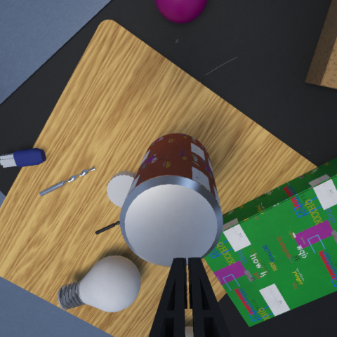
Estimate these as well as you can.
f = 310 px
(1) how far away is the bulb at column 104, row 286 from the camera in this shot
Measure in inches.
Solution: Roughly 11.9 in.
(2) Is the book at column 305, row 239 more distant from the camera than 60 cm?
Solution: no
